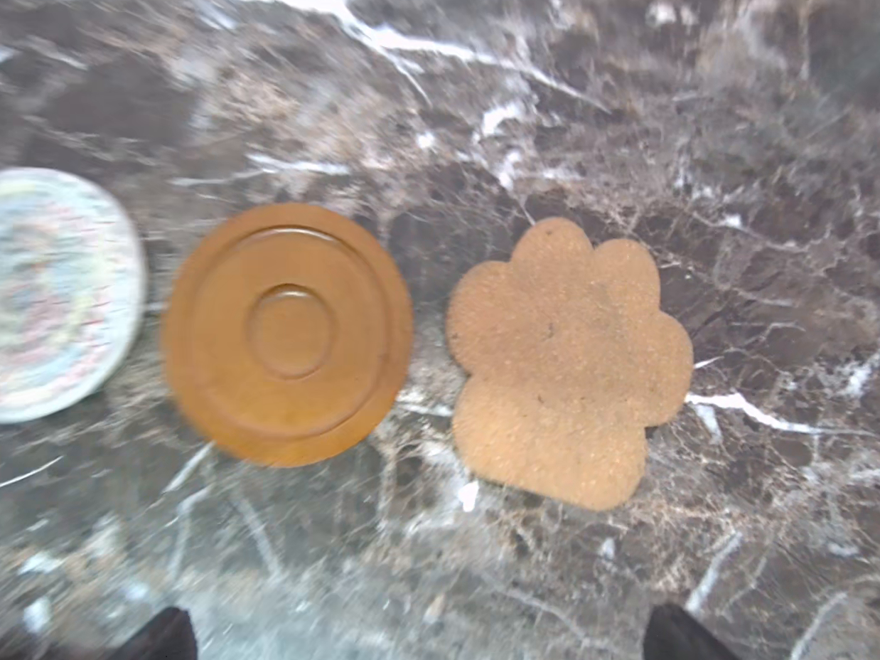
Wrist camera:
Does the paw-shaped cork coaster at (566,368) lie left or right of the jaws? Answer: Pretty sure it's right.
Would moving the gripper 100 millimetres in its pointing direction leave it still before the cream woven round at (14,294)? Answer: Yes
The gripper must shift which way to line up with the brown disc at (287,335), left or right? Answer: It's left for the brown disc at (287,335).
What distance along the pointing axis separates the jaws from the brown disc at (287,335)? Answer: About 13.5 centimetres along the axis.
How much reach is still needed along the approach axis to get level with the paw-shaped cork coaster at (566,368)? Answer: I'd say 13.4 centimetres.
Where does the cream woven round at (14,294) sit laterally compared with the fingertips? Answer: It comes to 17.4 centimetres left.
